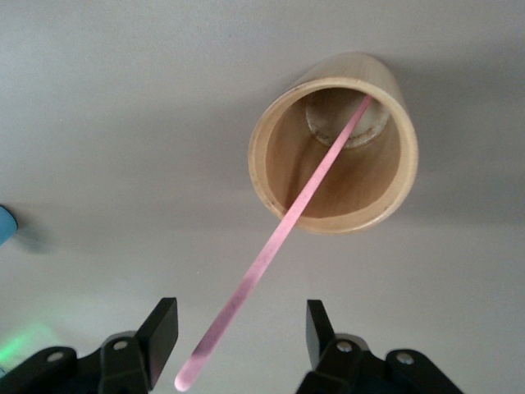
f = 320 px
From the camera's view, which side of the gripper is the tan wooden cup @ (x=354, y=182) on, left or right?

right

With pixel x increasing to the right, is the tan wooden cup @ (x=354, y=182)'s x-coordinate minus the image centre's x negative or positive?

positive

